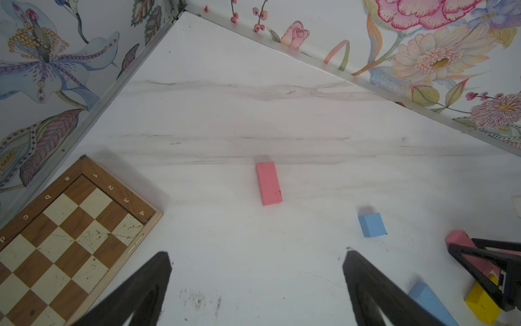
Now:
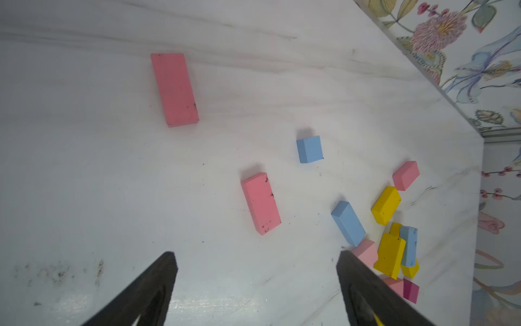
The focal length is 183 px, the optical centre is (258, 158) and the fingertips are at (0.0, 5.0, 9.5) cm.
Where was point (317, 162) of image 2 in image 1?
[381, 237]
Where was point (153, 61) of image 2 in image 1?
[256, 167]
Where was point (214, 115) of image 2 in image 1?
[292, 197]
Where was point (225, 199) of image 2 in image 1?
[301, 263]
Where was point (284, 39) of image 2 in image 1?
[339, 140]
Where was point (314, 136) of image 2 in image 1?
[375, 213]
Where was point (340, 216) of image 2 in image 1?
[418, 298]
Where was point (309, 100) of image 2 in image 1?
[366, 182]
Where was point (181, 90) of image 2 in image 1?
[272, 183]
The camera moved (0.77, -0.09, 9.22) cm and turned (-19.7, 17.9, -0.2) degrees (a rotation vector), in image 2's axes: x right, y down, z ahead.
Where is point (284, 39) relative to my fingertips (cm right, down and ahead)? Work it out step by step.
In image 1: (339, 140)
Lens distortion: small, but non-square pixels can throw off triangulation
Depth: about 24.0 cm
Right of the camera: about 3.5 cm
Down from the camera: about -14.7 cm
Offset = (right, down, depth) - fingertips = (3.5, -14.7, 24.0) - (0.0, 5.0, 9.5) = (3.5, -19.7, 14.5) cm
If I closed now, would that point be between the fingertips? no
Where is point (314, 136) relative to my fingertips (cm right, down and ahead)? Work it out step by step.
In image 1: (375, 213)
Lens distortion: small
Corrected for the turn = (375, 213) rotated by (19.7, -17.9, 0.2) degrees = (303, 146)
Shift in x = 303 - 314 = -11 px
Pixels from centre = 303 - 258 = 45 px
Depth = (focal length * move right - pixels from centre * move ahead) / shift = (183 * 0.77 - 45 * 9.22) / (-11) = (140.91 - 414.9) / (-11) = -273.99 / (-11) = 24.9 cm
Right of the camera: about 7.7 cm
Down from the camera: about -2.8 cm
Offset = (right, down, depth) - fingertips = (7.7, -2.8, 24.9) - (0.0, 5.0, 9.5) = (7.7, -7.8, 15.4) cm
If I closed now, would that point be between the fingertips? no
